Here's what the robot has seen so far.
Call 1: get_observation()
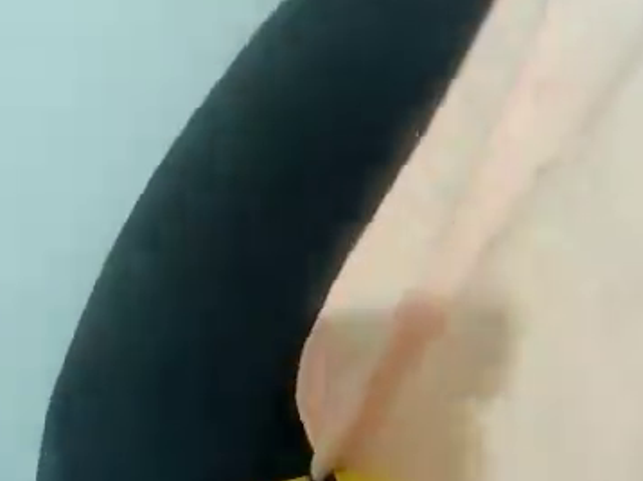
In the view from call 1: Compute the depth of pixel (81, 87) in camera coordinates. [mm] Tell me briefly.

Roughly 320 millimetres.

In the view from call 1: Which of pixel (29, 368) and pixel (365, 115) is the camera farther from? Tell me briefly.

The farther one is pixel (29, 368).

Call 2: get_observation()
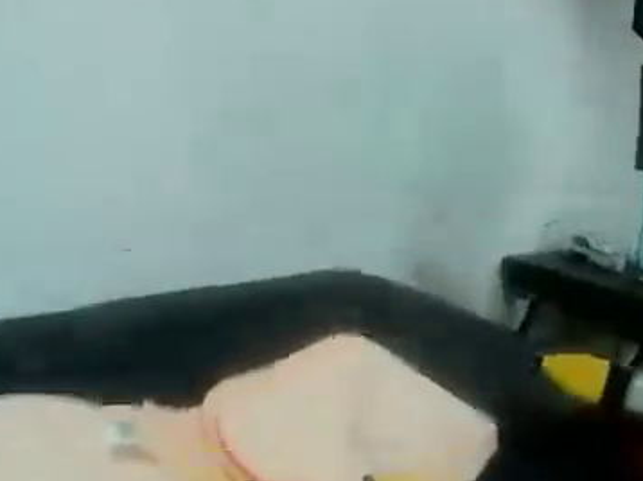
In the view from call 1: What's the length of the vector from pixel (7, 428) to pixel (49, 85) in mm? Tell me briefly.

I'd say 409 millimetres.

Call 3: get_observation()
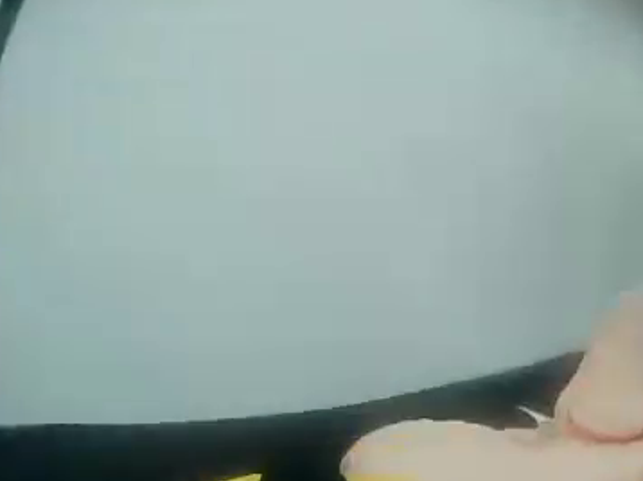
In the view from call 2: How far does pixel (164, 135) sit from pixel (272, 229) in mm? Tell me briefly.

About 242 millimetres apart.

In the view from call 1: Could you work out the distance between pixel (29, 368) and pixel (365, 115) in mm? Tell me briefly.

Best guess: 445 millimetres.

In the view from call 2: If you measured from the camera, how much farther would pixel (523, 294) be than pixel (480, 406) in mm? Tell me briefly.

The gap is 869 millimetres.

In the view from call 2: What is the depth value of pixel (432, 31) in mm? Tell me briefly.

Close to 760 millimetres.

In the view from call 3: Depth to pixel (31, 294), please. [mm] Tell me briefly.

It's 490 millimetres away.

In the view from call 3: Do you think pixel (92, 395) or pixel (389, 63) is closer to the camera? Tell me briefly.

That would be pixel (92, 395).

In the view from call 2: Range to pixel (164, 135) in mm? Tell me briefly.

504 millimetres or so.

